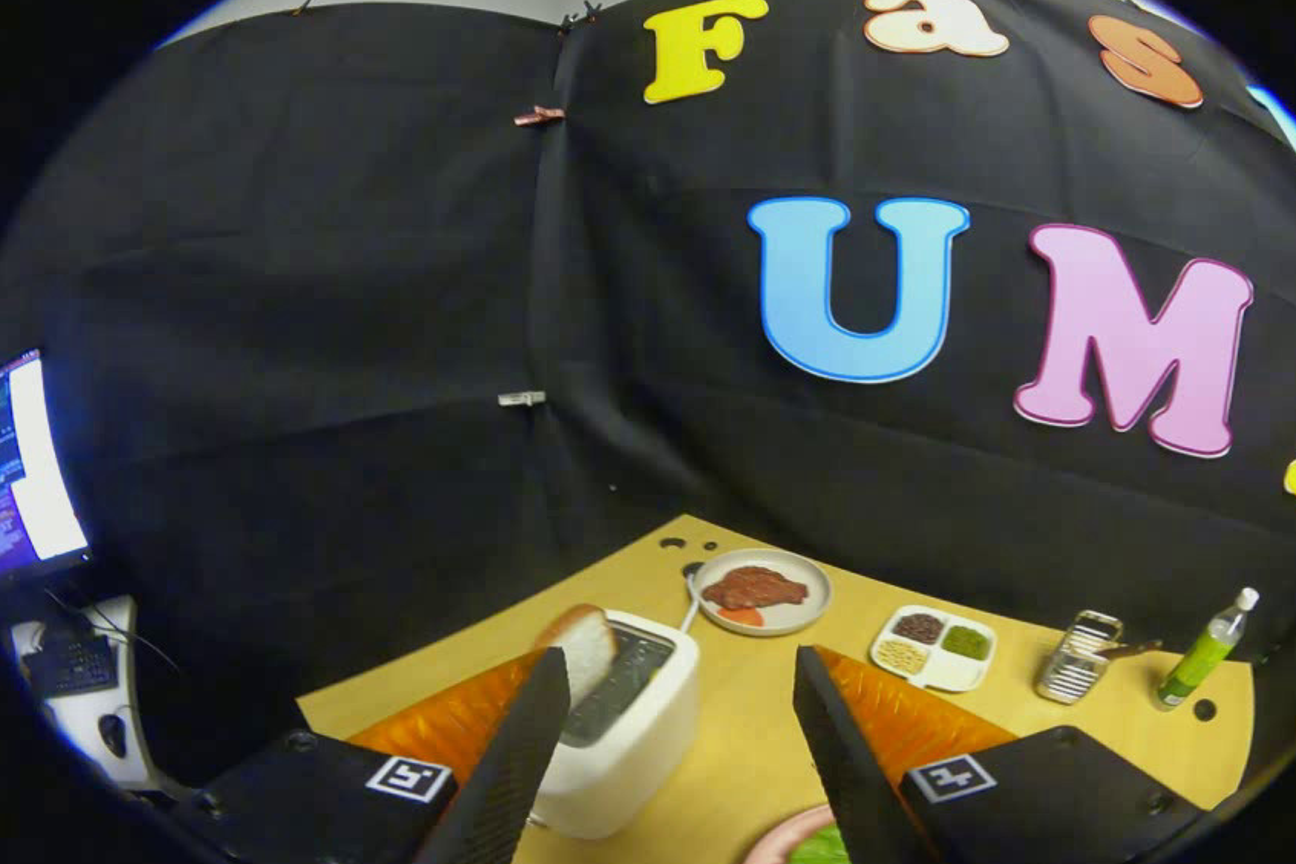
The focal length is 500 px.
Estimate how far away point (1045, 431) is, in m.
0.554
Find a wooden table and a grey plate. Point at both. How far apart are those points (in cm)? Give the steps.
Wooden table: at (729, 759), depth ≈ 42.3 cm
Grey plate: at (809, 613), depth ≈ 66.1 cm
Gap in the image plane ≈ 16.0 cm
Depth gap = 66.1 − 42.3 = 23.8 cm
Straight-line distance = √(gap in the image plane² + depth gap²) = √(16.0² + 23.8²) = 28.7 cm
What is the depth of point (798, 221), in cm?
66.6
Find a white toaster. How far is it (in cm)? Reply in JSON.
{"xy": [622, 752], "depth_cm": 27.2}
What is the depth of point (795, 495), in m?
0.830
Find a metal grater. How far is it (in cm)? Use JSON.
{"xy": [1076, 654], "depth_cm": 42.1}
